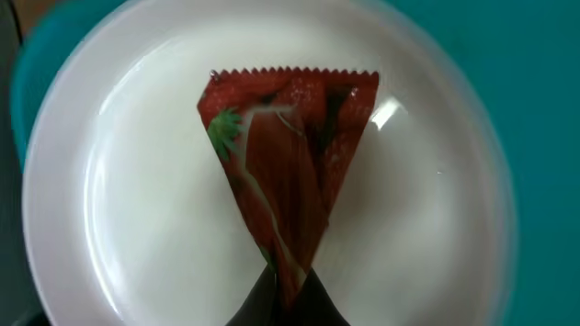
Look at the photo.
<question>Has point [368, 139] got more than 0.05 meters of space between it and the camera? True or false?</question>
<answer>true</answer>
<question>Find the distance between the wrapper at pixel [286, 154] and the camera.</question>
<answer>The wrapper at pixel [286, 154] sits about 10.4 centimeters away.</answer>
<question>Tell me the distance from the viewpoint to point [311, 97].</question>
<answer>11.2 centimeters.</answer>
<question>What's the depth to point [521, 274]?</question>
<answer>About 11.8 centimeters from the camera.</answer>
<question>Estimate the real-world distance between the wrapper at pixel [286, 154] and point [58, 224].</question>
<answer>They're about 11.1 centimeters apart.</answer>
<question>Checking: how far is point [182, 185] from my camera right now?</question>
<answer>The depth is 13.6 centimeters.</answer>
